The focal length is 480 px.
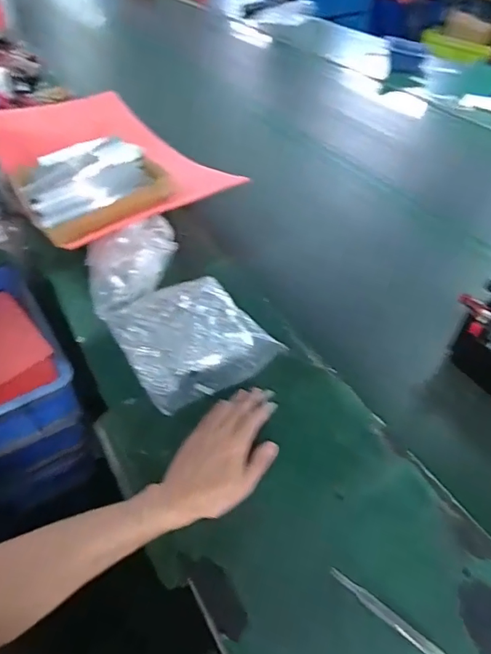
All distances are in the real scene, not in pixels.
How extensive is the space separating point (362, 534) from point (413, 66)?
4.921 feet

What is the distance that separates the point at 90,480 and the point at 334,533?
0.62 m

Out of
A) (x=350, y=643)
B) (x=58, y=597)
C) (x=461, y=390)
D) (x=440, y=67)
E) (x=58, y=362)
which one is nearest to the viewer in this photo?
(x=58, y=597)

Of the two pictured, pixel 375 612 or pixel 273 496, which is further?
pixel 273 496

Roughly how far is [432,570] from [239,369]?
0.31 m

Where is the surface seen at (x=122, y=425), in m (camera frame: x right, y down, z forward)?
(-0.168, 0.134, 0.645)

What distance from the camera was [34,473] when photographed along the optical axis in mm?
889

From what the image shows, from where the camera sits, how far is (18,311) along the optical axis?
965mm

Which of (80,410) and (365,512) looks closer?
(365,512)

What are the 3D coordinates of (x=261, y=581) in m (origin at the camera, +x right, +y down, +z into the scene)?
(0.015, 0.258, 0.489)

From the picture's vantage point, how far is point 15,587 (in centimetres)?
37.2

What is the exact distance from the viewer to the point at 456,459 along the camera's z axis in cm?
63.9

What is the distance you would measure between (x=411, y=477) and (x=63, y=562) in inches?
14.74

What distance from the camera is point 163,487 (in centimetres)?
50.9

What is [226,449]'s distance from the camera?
0.54 m

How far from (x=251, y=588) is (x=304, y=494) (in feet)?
0.37

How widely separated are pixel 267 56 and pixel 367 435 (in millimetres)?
2095

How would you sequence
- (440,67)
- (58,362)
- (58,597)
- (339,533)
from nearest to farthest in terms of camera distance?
1. (58,597)
2. (339,533)
3. (58,362)
4. (440,67)

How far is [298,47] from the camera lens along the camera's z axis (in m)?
2.00

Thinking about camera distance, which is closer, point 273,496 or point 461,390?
point 273,496

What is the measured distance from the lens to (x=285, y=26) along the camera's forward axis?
1.96 metres

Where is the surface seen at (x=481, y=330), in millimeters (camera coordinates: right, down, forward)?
(313, 4, 646)

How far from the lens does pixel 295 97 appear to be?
83.71 inches
